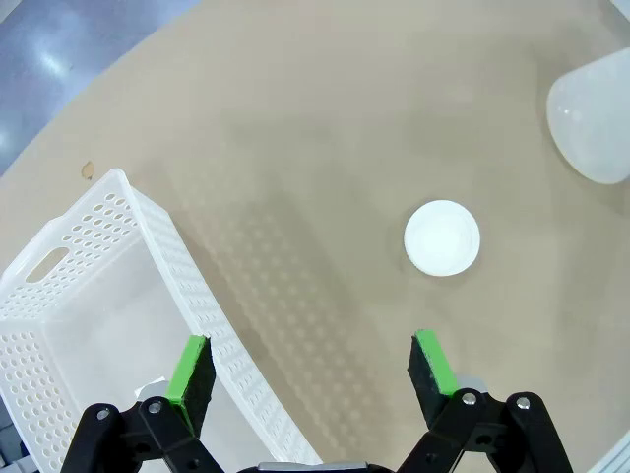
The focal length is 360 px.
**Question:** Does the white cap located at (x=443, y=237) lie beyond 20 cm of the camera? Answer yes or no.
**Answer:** yes

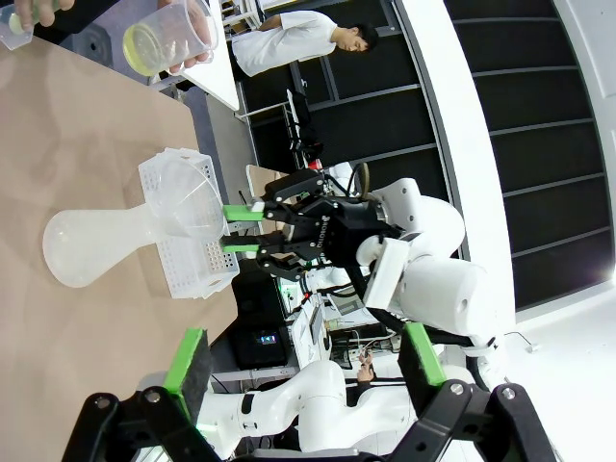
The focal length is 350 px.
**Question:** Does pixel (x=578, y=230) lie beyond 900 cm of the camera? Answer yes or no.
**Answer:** no

